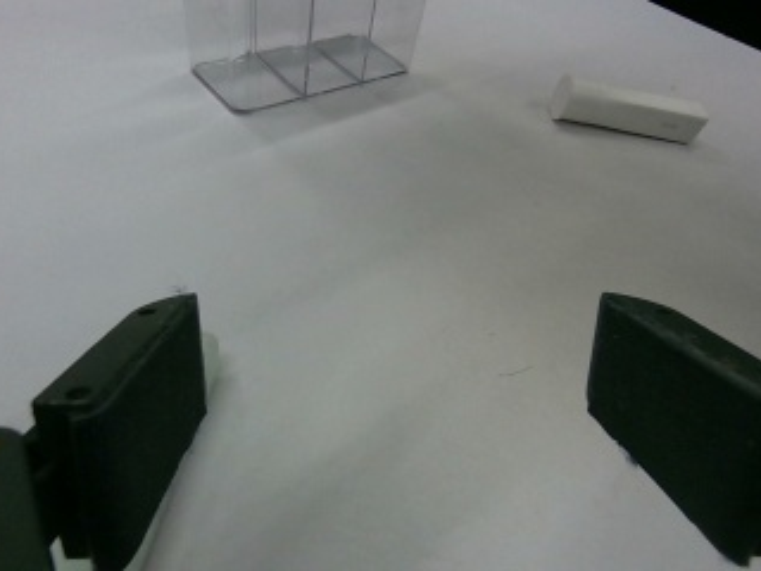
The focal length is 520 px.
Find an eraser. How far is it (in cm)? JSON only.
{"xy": [655, 115], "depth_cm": 31.0}
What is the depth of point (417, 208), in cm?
24.5
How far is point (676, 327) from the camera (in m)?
0.082
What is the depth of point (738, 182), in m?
0.305
